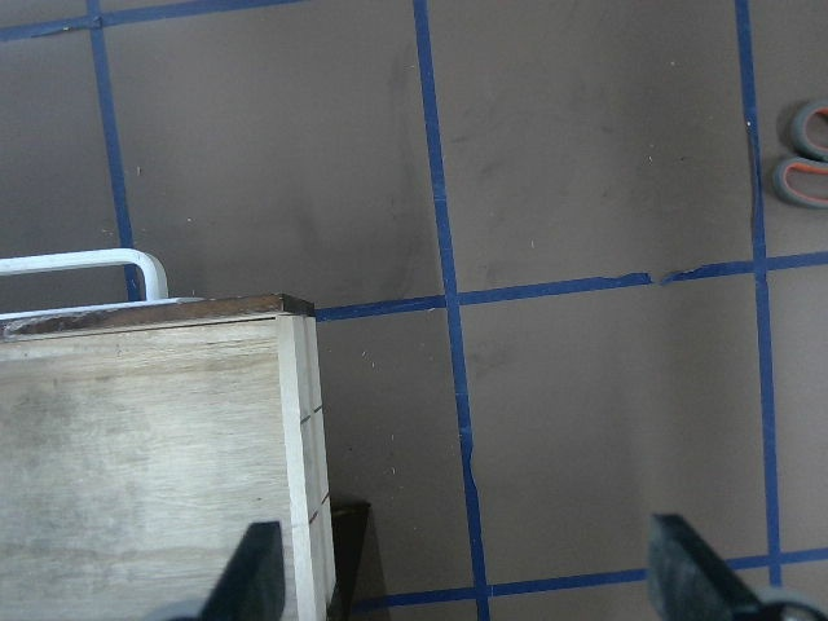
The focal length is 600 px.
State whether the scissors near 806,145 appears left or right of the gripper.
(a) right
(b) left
a
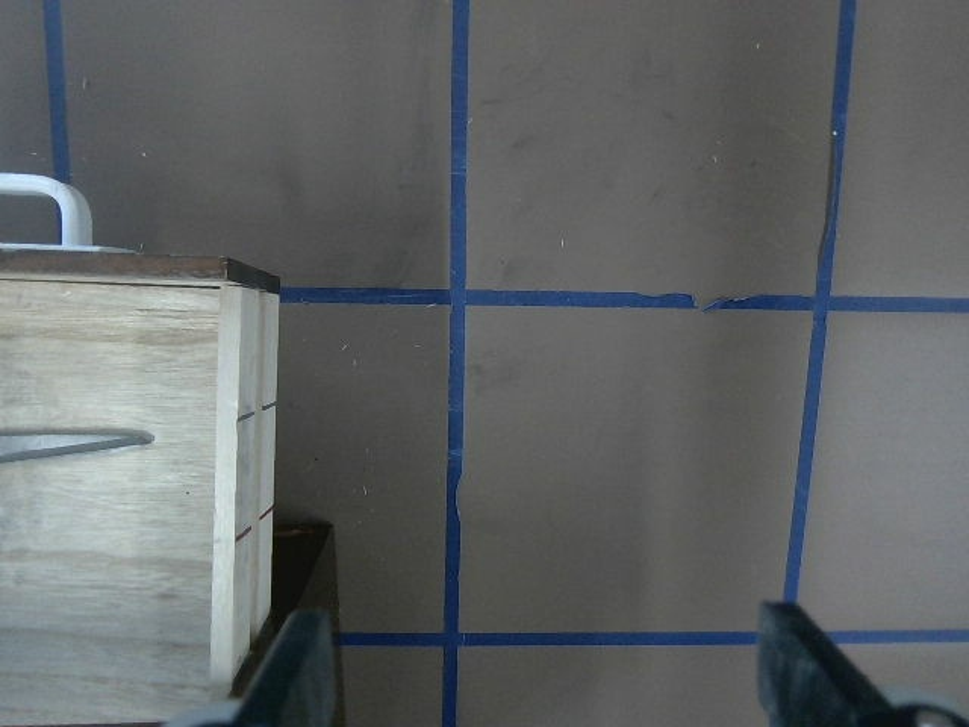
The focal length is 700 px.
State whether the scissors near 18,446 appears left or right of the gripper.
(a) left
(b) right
a
